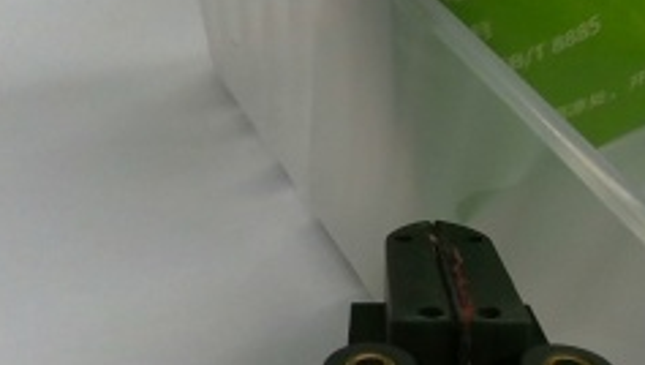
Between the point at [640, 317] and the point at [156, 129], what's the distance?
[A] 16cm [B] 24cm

A

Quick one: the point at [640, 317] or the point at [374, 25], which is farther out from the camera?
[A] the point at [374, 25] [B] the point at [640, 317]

A

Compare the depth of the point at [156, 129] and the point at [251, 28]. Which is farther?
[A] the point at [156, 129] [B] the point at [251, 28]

A

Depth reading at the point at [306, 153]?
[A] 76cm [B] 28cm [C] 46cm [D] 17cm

D

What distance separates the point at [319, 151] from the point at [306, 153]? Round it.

1cm

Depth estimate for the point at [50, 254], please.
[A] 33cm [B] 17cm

B

